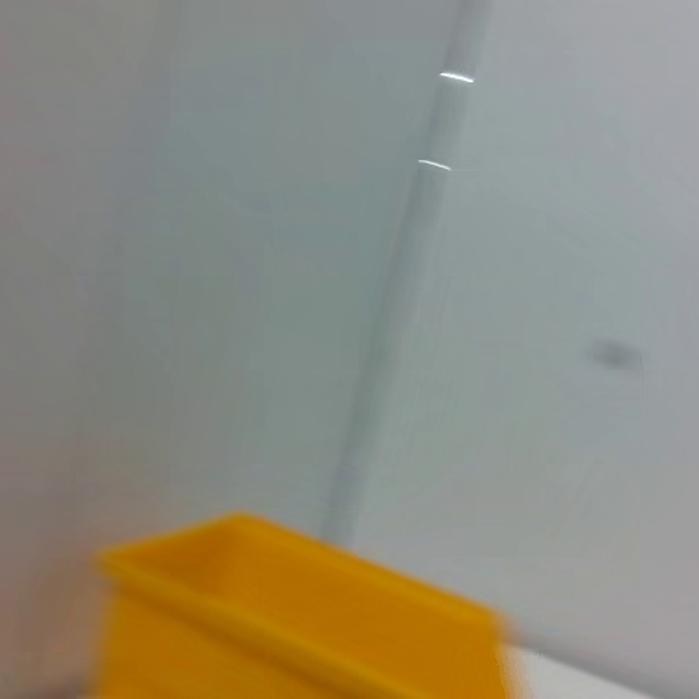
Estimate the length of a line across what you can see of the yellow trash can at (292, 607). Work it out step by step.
Real size ≈ 20.9 cm
Opposite edges: (109, 607), (480, 607)
Size in the image = 480 - 109 = 371 px
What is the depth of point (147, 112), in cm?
47.4
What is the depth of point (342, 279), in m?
0.699
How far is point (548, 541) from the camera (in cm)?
78.1
